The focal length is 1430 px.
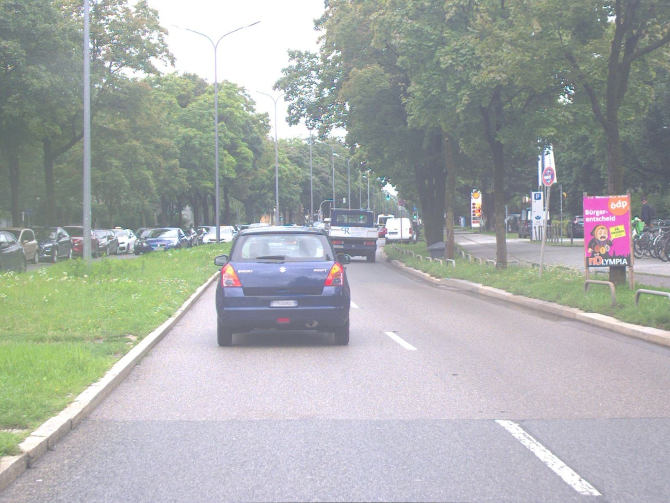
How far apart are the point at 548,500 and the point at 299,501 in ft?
4.57

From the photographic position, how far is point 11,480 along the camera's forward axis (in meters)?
8.05

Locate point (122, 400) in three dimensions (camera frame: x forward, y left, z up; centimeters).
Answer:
(1266, 187, -130)

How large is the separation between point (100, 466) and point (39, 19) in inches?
2141

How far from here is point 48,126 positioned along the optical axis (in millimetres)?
69199

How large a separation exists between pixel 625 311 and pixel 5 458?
597 inches

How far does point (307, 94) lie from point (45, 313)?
134 ft

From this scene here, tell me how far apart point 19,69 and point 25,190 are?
9604 mm

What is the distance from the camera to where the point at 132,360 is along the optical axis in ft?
51.2

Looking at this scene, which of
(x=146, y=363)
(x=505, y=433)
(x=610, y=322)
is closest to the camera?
(x=505, y=433)

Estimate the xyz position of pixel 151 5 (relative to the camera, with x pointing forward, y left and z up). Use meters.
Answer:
(78.38, 10.03, 13.33)

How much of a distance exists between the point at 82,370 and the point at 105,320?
24.8 ft

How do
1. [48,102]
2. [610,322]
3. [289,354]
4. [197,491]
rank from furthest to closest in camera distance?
[48,102], [610,322], [289,354], [197,491]

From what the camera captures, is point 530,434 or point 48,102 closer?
point 530,434

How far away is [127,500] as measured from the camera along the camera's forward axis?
7912 millimetres

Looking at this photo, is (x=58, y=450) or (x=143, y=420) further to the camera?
(x=143, y=420)

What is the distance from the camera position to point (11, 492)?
7.99m

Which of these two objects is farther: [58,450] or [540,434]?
[540,434]

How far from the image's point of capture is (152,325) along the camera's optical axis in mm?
20017

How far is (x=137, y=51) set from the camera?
75.7m

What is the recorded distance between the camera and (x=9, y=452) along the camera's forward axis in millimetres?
8622

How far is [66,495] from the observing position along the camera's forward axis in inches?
320

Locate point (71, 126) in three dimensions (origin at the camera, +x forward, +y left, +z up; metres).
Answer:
(69.71, 12.79, 6.00)
